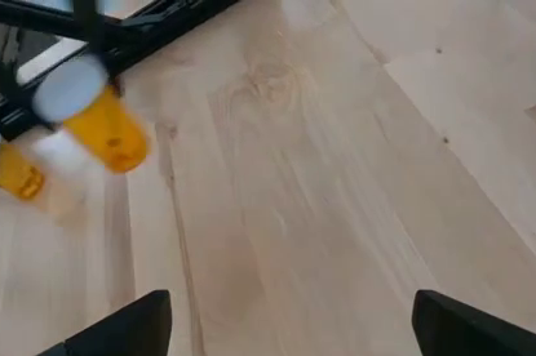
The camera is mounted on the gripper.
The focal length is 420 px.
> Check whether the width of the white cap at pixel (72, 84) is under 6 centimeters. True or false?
true
